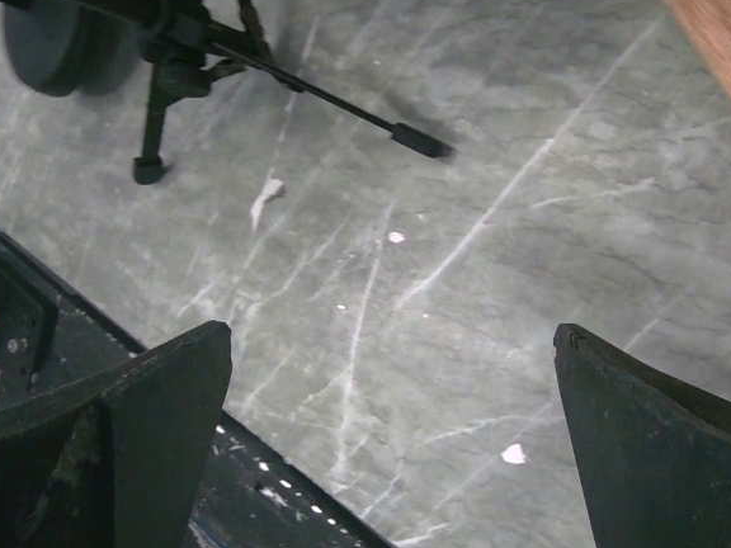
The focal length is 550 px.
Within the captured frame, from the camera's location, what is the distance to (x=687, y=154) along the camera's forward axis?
18.3cm

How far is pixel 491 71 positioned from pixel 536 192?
5.4 cm

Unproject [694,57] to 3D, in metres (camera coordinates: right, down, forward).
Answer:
(0.115, -0.075, 0.180)

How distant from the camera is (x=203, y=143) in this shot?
322 millimetres

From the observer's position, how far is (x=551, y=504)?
0.216 m

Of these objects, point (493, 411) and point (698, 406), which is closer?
point (698, 406)

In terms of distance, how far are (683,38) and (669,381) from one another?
5.70 inches

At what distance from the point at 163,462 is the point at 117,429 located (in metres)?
0.020

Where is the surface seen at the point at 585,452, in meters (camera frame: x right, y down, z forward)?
(0.049, 0.039, 0.118)

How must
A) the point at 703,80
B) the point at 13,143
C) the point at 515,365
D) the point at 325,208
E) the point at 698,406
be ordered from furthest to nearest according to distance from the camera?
the point at 13,143, the point at 325,208, the point at 515,365, the point at 703,80, the point at 698,406

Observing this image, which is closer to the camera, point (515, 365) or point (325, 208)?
point (515, 365)

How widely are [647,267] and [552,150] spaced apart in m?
0.057

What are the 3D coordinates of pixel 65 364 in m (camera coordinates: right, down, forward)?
(-0.212, 0.064, 0.408)

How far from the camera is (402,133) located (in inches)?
8.89

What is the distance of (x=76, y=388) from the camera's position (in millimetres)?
103

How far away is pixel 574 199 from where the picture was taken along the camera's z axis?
20.6cm

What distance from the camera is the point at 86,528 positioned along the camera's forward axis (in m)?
0.089

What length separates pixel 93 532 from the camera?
9.1cm

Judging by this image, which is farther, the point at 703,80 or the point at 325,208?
the point at 325,208

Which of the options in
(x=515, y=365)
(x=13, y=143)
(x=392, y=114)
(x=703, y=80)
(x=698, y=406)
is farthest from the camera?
(x=13, y=143)

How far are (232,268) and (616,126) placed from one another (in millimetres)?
209

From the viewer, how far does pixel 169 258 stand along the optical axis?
34.3cm

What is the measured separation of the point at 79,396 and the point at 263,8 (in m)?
0.254
